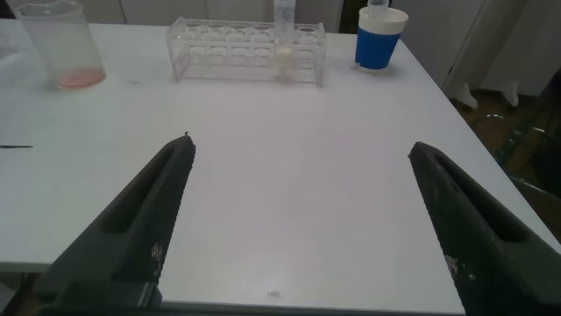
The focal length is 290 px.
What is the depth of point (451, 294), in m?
0.22
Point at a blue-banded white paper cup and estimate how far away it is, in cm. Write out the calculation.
Pixel: (380, 29)
Opposite edges: (358, 37), (397, 40)
Size in pixels = √((397 - 358)² + (40 - 37)²) = 39 px
True size ≈ 6.3 cm
Distance = focal length · true size / size in pixels = 290 · 6.3 / 39 = 46.8 cm
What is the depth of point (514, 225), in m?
0.08
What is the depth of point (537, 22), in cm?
148.7
